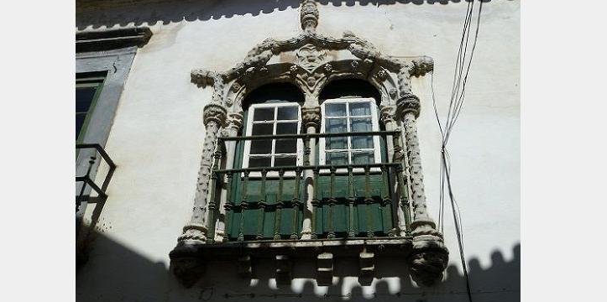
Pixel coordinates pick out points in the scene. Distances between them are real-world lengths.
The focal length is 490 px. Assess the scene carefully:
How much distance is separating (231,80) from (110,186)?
1.80m

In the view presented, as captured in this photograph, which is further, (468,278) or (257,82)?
(257,82)

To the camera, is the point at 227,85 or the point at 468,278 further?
the point at 227,85

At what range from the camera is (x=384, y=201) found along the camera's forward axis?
4468 mm

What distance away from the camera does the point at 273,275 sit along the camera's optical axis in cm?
423

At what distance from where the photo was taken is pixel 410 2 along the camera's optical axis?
655 centimetres

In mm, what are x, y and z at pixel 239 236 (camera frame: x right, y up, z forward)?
(-560, -756, 4337)

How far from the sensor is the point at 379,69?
5.73 metres

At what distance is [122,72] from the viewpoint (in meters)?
6.17

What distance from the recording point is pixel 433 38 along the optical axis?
6059 millimetres

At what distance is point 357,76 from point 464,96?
1.23 meters

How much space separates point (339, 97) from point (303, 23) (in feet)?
3.92

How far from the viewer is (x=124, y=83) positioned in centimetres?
603

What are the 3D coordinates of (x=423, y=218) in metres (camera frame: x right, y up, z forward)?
(1.03, -0.58, 4.27)

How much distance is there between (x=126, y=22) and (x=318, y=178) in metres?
4.06

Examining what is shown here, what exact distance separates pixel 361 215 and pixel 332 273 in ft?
2.35

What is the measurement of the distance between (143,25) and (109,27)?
56cm

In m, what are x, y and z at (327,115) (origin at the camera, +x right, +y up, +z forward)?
(0.27, 0.40, 5.57)

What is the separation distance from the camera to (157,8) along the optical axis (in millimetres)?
7082

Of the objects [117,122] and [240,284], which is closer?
[240,284]

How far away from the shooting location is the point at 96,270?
448 cm
